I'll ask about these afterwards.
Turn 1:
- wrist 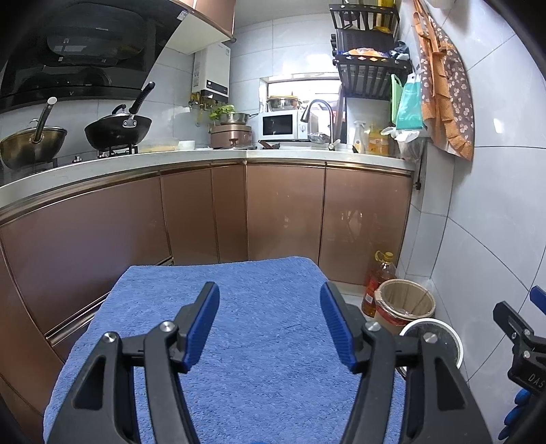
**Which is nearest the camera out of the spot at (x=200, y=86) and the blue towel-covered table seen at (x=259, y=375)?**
the blue towel-covered table seen at (x=259, y=375)

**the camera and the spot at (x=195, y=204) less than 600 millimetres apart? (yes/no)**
no

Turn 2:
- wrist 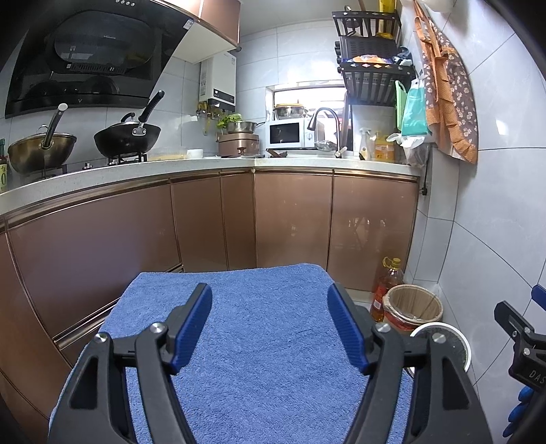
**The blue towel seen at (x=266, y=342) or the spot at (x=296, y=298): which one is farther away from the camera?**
the spot at (x=296, y=298)

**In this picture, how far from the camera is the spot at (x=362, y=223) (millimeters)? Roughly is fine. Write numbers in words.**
nine hundred ninety-six millimetres

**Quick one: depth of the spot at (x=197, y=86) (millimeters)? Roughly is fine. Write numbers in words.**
one thousand two hundred eighty-three millimetres

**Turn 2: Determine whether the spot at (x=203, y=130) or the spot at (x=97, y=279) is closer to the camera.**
the spot at (x=97, y=279)

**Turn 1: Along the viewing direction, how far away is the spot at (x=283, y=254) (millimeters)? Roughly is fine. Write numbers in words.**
one thousand two hundred thirty-one millimetres

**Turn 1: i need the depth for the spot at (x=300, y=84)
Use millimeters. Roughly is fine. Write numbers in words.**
one thousand four hundred seventy-six millimetres

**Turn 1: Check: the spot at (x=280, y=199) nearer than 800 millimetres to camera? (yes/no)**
no

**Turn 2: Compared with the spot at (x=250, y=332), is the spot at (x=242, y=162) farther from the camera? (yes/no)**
yes

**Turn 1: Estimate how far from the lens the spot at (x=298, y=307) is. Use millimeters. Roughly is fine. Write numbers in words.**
four hundred twenty-eight millimetres

